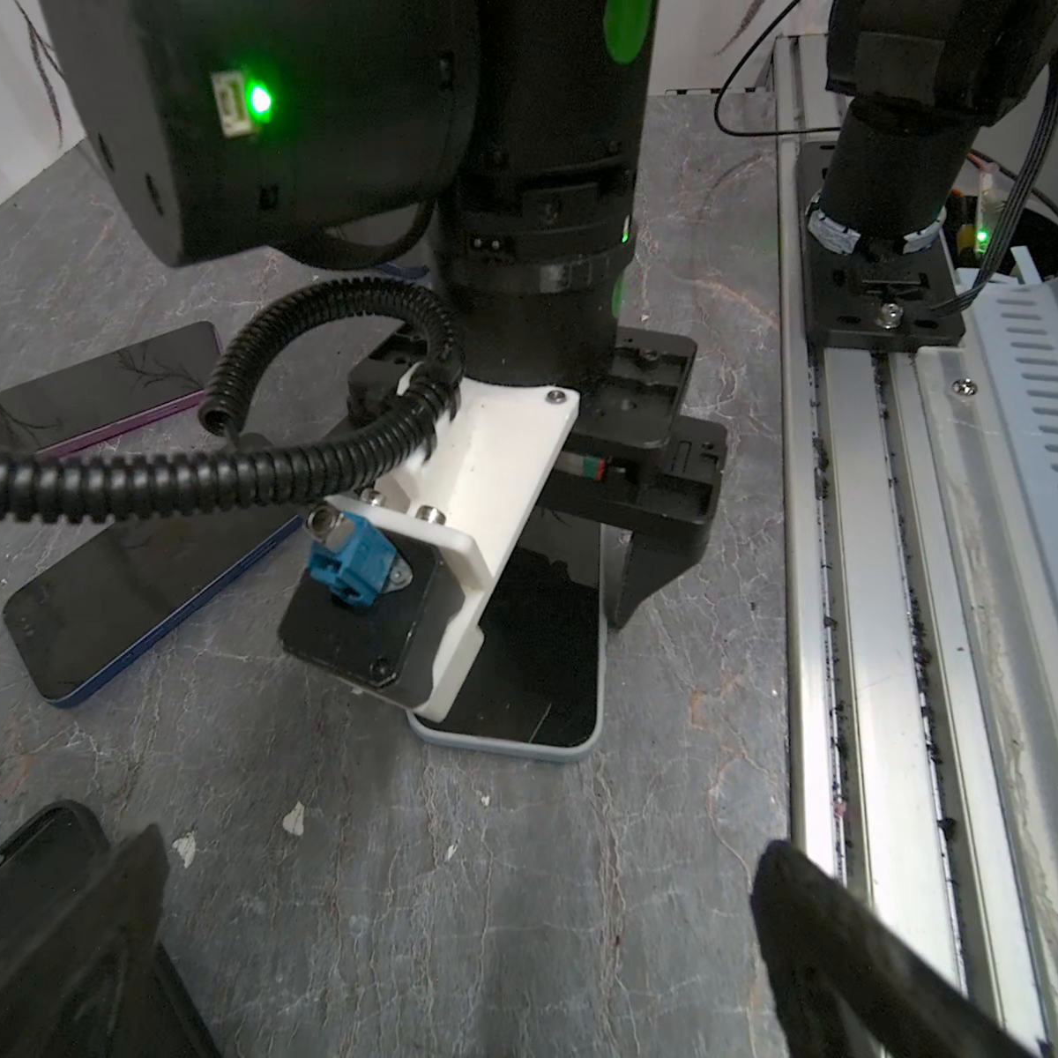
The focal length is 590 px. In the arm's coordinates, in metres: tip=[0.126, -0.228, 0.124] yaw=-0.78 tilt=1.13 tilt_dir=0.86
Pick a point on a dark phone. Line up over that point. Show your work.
Dark phone: pixel (130, 387)
Going straight down, the gripper lands at: (508, 936)
Offset right in the image ≈ -0.219 m
Offset up in the image ≈ 0.271 m
Image right, in the arm's axes = (cos(yaw), sin(yaw)) = (cos(-0.78), sin(-0.78)) = (0.711, -0.703)
Image up, in the arm's axes = (-sin(yaw), cos(yaw)) = (0.703, 0.711)
Move = offset right × image right + offset up × image up = -0.219 × (0.711, -0.703) + 0.271 × (0.703, 0.711) = (0.035, 0.347) m
Target = tip + move = (0.126, -0.228) + (0.035, 0.347) = (0.161, 0.119) m
Length of the move = √(0.035² + 0.347²) = 0.349 m
Lined up already (within 0.02 m)? 0.349 ≥ 0.02, so no
